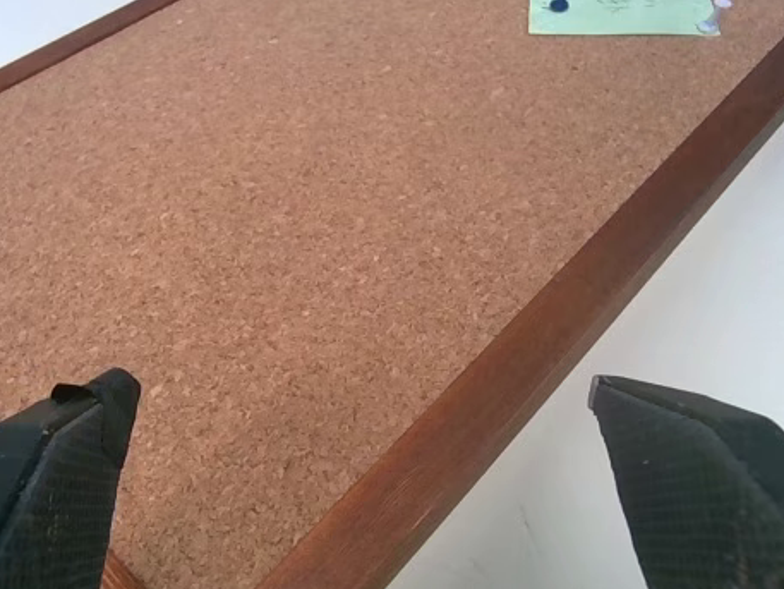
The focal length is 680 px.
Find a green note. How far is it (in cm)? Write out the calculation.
Position in the image: (604, 9)
Opposite edges: (530, 8), (712, 8)
Size in the image = 712 - 530 = 182 px
Physical size ≈ 7.6 cm
Depth = focal length * physical size / size in the image = 680 * 7.6 / 182 = 28.4 cm
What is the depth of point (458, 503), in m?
0.164
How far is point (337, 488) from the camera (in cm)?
15.9
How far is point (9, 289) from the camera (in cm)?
22.5
